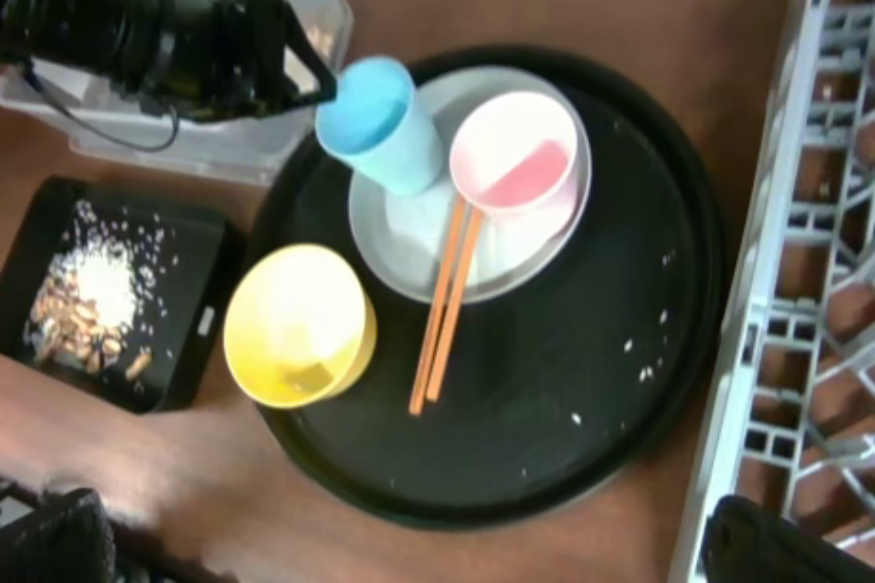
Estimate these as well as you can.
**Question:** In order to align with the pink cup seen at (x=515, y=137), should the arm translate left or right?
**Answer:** Right

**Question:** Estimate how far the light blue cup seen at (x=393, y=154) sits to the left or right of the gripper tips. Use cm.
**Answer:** 0.6 centimeters left

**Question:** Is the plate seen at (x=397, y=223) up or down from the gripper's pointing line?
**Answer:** Down

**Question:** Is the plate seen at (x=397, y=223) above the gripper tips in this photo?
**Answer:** Yes

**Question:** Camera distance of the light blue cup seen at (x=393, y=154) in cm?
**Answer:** 42.0 centimeters

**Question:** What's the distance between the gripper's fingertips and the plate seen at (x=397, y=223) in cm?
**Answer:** 40.6 centimeters

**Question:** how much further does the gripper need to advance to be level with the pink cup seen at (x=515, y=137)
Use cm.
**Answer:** 34.0 centimeters

